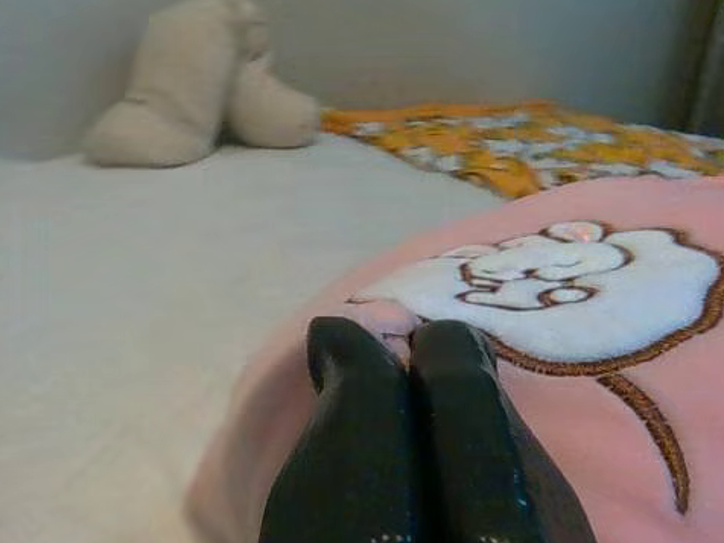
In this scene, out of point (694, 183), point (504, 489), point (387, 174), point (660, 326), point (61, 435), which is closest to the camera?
point (504, 489)

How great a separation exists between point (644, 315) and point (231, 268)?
2.272ft

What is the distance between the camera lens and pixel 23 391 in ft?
1.737

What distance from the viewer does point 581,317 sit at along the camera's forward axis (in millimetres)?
123

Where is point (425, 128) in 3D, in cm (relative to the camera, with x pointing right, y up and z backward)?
(14.5, 32.7, -144.3)

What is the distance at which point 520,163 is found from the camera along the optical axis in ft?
3.919

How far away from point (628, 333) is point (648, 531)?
4.4 centimetres

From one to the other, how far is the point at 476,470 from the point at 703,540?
3.9 centimetres

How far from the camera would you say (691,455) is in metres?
0.093

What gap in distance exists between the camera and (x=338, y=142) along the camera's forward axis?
136.0cm

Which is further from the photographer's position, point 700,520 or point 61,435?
point 61,435

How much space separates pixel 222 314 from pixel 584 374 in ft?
1.958

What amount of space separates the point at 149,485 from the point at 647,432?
0.412 meters

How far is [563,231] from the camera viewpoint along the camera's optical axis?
16.9 centimetres

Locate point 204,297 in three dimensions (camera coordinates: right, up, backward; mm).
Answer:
(-180, -30, -709)

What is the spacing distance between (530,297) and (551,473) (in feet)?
0.205

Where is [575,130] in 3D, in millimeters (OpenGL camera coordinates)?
(502, 332, -1481)

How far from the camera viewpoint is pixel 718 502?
86 millimetres

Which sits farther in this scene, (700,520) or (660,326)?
(660,326)

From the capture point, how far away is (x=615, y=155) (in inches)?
50.66

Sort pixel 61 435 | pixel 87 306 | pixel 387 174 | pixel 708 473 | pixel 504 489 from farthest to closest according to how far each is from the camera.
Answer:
pixel 387 174, pixel 87 306, pixel 61 435, pixel 708 473, pixel 504 489

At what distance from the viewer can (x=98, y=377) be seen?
0.554 meters

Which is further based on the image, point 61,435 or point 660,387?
point 61,435
